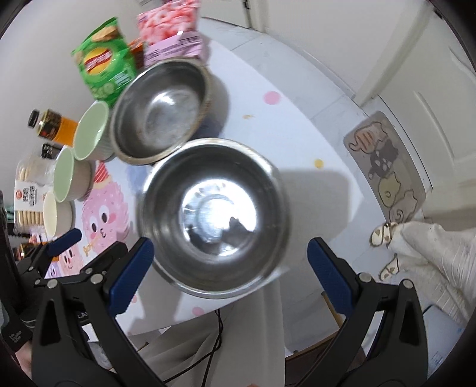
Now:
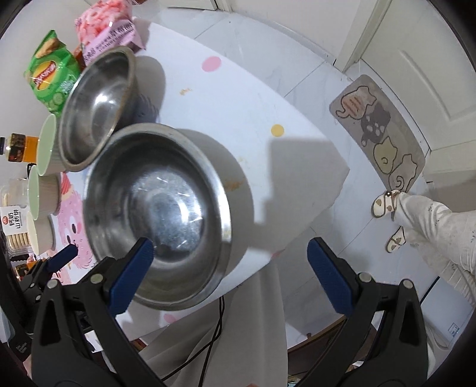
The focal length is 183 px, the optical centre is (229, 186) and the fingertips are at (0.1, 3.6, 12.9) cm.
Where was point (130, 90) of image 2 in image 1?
[208, 105]
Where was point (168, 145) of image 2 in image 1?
[242, 162]
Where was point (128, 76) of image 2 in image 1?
[206, 92]
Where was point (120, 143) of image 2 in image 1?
[195, 150]
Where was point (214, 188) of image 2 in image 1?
[283, 202]
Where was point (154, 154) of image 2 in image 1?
[221, 166]
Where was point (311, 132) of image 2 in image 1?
[342, 168]
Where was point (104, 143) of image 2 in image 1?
[178, 147]
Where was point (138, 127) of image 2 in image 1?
[219, 141]
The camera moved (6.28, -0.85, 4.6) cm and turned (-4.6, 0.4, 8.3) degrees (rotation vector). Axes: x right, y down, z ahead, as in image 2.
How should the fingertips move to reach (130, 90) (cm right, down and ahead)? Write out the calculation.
Match in image 1: (208, 105)
Lens distortion: too large to triangulate
Depth by eye ≈ 15.2 cm
Right of the camera ≈ -10.4 cm
Down from the camera ≈ -10.1 cm
From the fingertips = (right, down, depth) − fingertips = (-10.4, -10.1, 15.2) − (0.1, 3.6, 12.9) = (-10.5, -13.7, 2.3) cm
Is that point where the fingertips would close? no
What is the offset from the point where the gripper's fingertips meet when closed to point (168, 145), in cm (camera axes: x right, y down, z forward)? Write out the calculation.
Match in image 1: (242, 162)
Lens distortion: small
With the camera's turn undone = (242, 162) rotated by (4.6, -0.4, -8.3) degrees = (236, 145)
Shift in x = 236 − 168 = 68 px
Pixels from centre = 236 − 229 = 7 px
Depth = (focal length × move right − pixels from centre × move ahead) / shift = (183 × 6.28 − 7 × 4.6) / 68 = (1149.24 − 32.2) / 68 = 1117.04 / 68 = 16.4 cm
Right of the camera ≈ -5.8 cm
Down from the camera ≈ -3.9 cm
From the fingertips = (right, down, depth) − fingertips = (-5.8, -3.9, 16.4) − (0.1, 3.6, 12.9) = (-5.9, -7.5, 3.5) cm
Is that point where the fingertips would close? no
